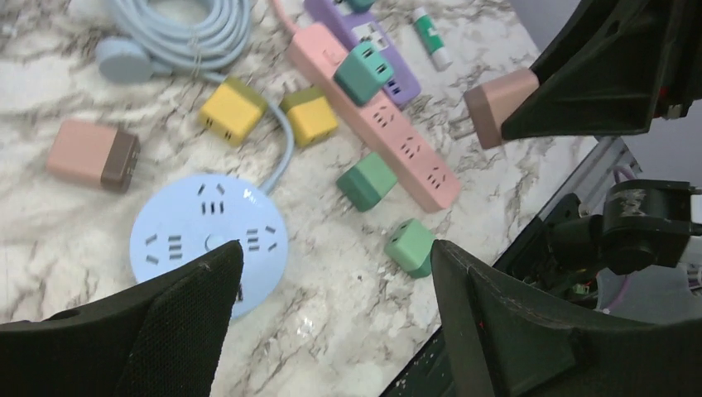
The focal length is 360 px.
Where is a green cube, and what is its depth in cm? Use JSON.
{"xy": [367, 182], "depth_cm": 33.4}
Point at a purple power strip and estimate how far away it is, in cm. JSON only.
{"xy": [354, 28], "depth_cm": 37.6}
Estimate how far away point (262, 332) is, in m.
0.282
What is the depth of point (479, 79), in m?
0.502
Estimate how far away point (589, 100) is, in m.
0.218
